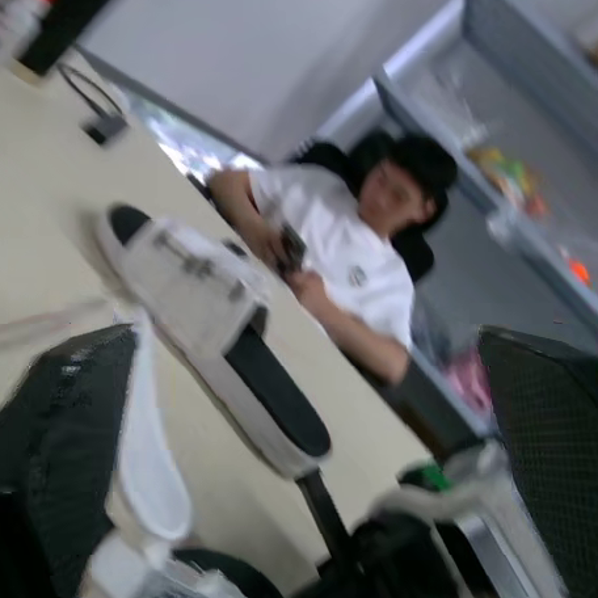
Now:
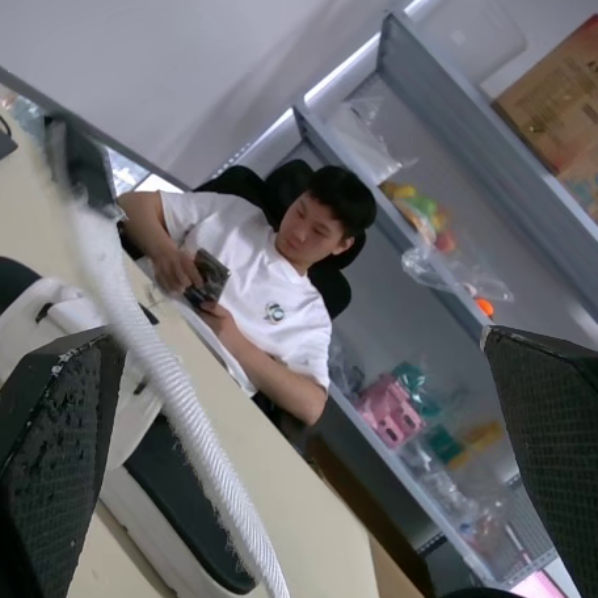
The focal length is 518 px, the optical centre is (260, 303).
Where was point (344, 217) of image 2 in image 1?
[423, 180]
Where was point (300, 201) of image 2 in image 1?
[380, 168]
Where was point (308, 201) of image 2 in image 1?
[388, 167]
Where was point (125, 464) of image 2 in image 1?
[225, 356]
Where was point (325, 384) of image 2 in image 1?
[407, 346]
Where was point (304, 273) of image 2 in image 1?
[386, 238]
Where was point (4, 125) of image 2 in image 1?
[117, 109]
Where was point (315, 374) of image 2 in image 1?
[397, 336]
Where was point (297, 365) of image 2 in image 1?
[378, 327]
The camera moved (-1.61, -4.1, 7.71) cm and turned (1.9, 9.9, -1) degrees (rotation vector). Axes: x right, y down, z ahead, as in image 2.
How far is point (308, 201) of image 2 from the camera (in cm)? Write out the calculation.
In image 1: (388, 167)
Lens distortion: small
Without the rotation = (388, 167) rotated by (-1.9, -9.9, 1) degrees = (298, 190)
Shift in y = 190 − 201 = -11 px
Pixels from centre = 190 − 303 = -113 px
Depth = (focal length × move down − pixels from centre × move ahead) / shift = (518 × (-4.1) − (-113) × 7.71) / (-11) = (-2123.8 − (-871.23)) / (-11) = -1252.57 / (-11) = 113.9 cm
